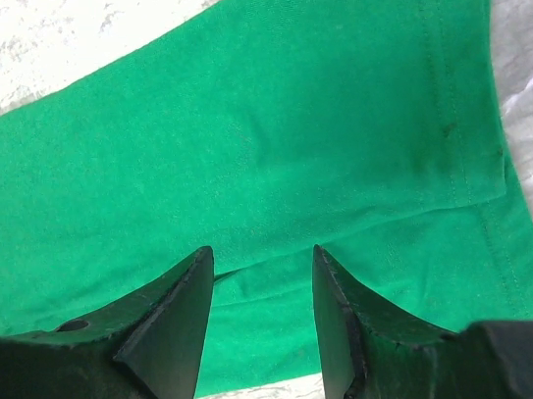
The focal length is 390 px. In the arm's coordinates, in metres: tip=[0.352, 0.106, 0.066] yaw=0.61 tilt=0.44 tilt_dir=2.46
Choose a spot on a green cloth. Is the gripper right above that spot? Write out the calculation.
Green cloth: at (320, 110)
Going straight down, the gripper lands at: (278, 200)
Offset right in the picture ≈ 0.018 m
Offset up in the picture ≈ 0.046 m
Picture right, in the arm's axes = (cos(yaw), sin(yaw)) = (cos(0.61), sin(0.61)) = (0.820, 0.573)
Picture up, in the arm's axes = (-sin(yaw), cos(yaw)) = (-0.573, 0.820)
Move = offset right * picture right + offset up * picture up = 0.018 * (0.820, 0.573) + 0.046 * (-0.573, 0.820) = (-0.012, 0.048) m
New position = tip + move = (0.352, 0.106) + (-0.012, 0.048) = (0.340, 0.154) m
Distance to move = sqrt((-0.012)^2 + 0.048^2) = 0.049 m
Lined up (within 0.02 m)? 0.049 >= 0.02, so no
